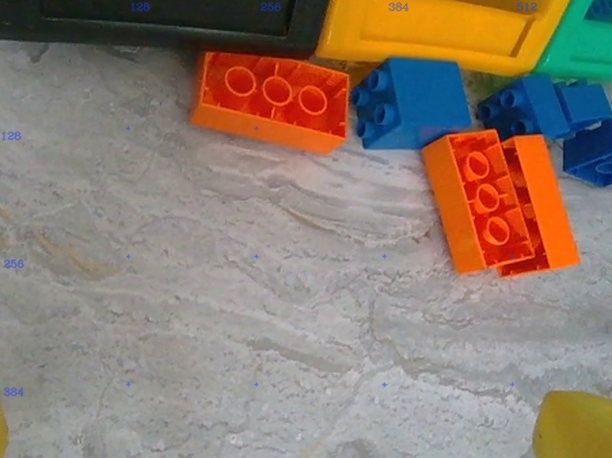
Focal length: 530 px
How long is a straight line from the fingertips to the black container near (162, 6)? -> 6.0 in.
